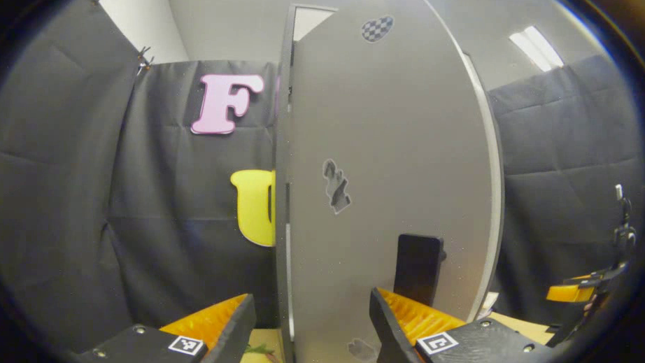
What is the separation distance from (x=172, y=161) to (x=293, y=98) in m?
0.66

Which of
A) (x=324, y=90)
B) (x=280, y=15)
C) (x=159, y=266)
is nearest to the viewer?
(x=324, y=90)

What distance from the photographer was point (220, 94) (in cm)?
82.2

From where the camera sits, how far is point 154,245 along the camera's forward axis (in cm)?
65.2

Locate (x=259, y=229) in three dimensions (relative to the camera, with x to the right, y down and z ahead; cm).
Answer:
(-23.6, 20.6, 80.7)

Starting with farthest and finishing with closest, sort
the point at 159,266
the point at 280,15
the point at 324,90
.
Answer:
the point at 280,15
the point at 159,266
the point at 324,90

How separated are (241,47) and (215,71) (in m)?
1.54

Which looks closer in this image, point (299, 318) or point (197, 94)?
point (299, 318)

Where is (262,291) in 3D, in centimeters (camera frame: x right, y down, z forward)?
(-23.8, 51.5, 79.3)

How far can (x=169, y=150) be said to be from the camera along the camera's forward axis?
72.8 centimetres

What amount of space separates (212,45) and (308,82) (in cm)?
244.7

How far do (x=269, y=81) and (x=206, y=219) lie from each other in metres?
0.75

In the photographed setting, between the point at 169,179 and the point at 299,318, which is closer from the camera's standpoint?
the point at 299,318

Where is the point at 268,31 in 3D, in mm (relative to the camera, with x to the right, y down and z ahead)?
(-498, -1711, 1703)

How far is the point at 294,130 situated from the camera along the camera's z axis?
0.34 metres

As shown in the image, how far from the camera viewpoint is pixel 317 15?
0.39 metres

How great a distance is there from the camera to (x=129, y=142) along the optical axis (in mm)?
653

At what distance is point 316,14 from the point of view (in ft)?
1.29

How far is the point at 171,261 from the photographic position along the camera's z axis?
67.4 cm

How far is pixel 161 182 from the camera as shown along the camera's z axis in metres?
0.70

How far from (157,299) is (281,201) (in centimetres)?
84.7

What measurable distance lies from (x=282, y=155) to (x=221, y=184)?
54.8 cm

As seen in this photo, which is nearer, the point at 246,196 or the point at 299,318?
the point at 299,318
